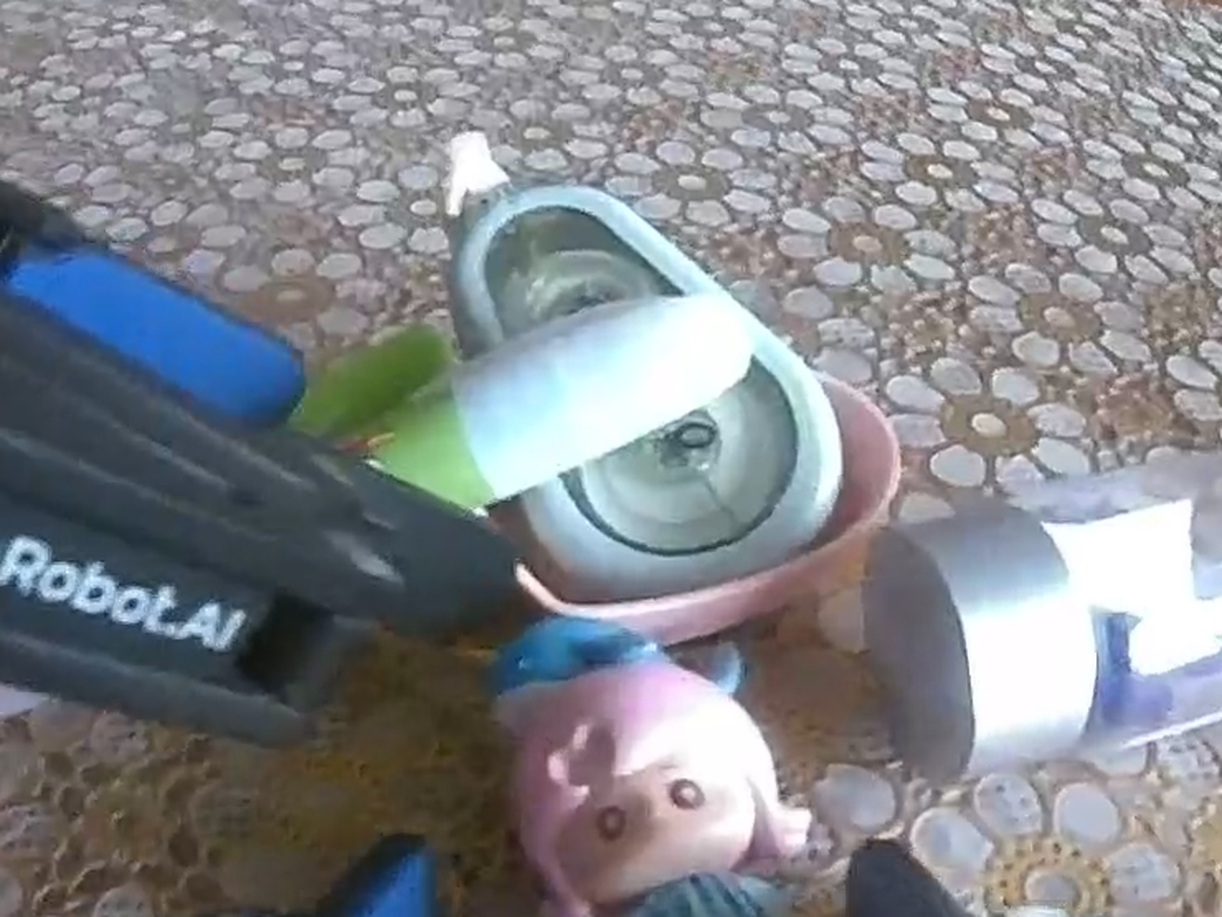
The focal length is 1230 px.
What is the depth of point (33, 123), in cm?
33.6
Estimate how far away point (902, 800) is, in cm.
18.1
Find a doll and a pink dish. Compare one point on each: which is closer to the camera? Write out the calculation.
Doll: pixel (641, 795), depth ≈ 14.5 cm
Pink dish: pixel (871, 460), depth ≈ 19.6 cm
Compare the depths: 14.5 < 19.6
Closer: doll
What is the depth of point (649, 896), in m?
0.145
